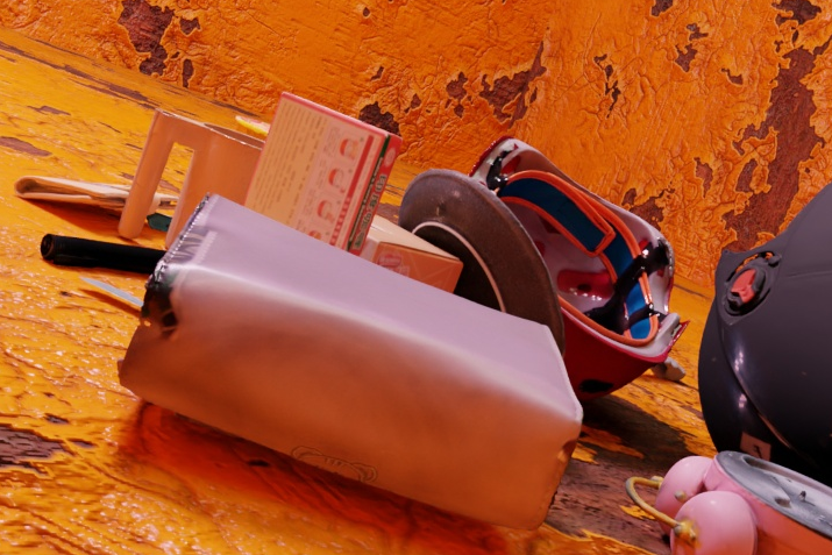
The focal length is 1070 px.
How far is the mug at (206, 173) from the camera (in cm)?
85.2
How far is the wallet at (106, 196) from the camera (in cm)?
86.7
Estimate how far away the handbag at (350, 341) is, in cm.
51.2
